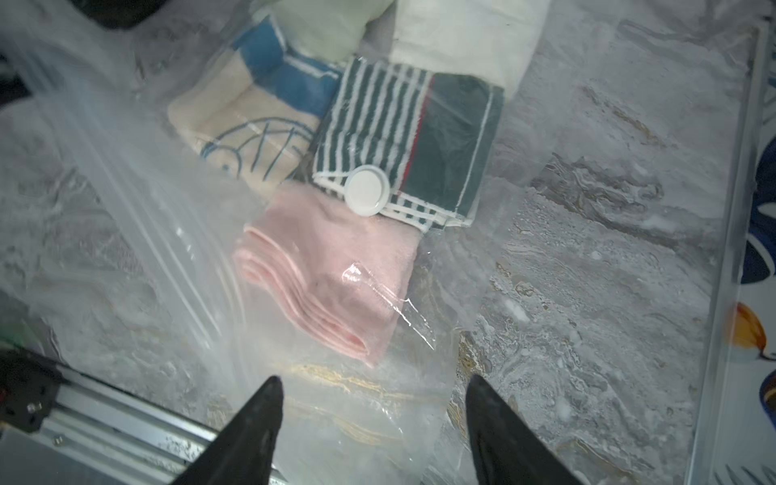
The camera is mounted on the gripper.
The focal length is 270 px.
### Find the true width of the valve. A rough figure will do. Don't use digits.
Fifty-six millimetres.

